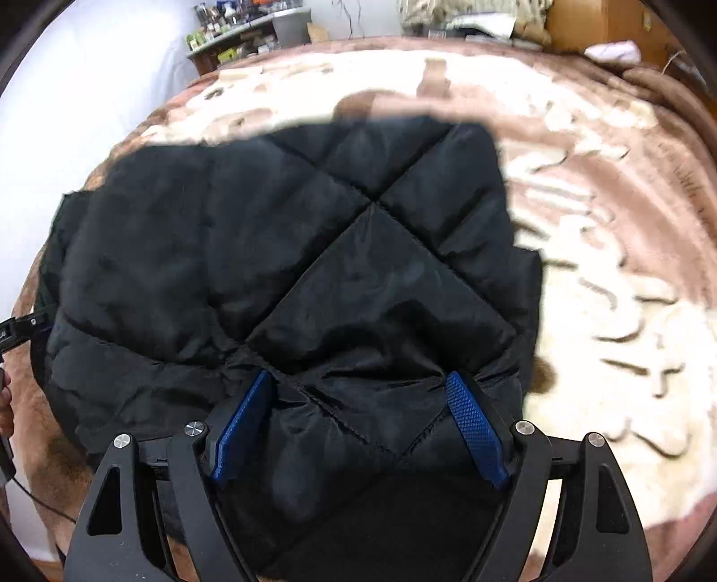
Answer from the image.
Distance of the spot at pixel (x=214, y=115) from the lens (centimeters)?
It's about 46.8 centimeters away.
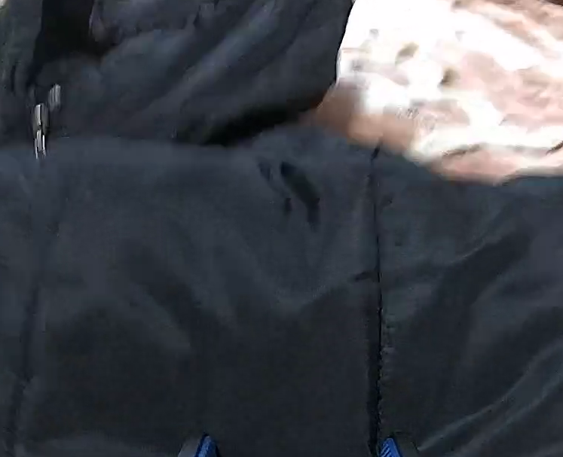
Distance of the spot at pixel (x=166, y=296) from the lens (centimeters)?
It's about 13.2 centimeters away.
